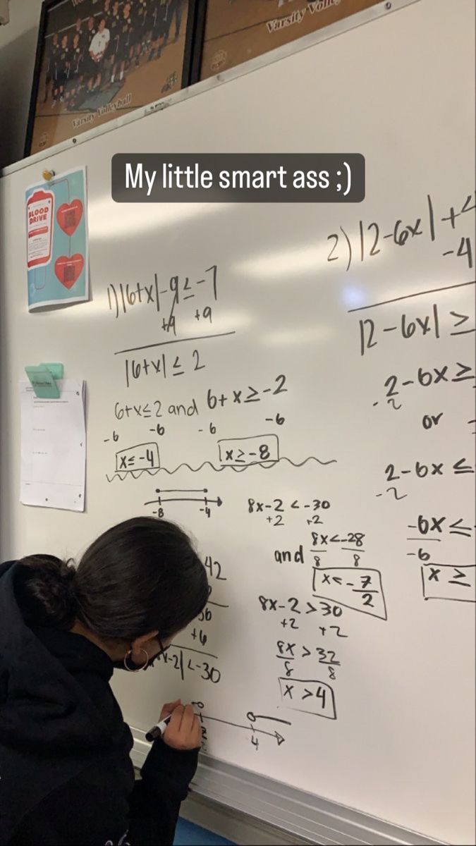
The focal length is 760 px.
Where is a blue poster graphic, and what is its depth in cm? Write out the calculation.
Location: (58, 240)
Endpoints: (54, 304), (61, 174)
Apparent size = sqrt((61 - 54)**2 + (304 - 174)**2) = 130 px
Actual size ~ 27.0 cm
Distance = focal length * actual size / apparent size = 760 * 27.0 / 130 = 157.8 cm
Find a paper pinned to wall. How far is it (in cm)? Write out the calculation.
Location: (53, 447)
Endpoints: (53, 507), (62, 379)
Apparent size = sqrt((62 - 53)**2 + (507 - 379)**2) = 128 px
Actual size ~ 27.0 cm
Distance = focal length * actual size / apparent size = 760 * 27.0 / 128 = 160.3 cm
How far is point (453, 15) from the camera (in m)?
1.130
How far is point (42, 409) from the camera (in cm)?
160.8
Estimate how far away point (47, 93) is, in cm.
174.4
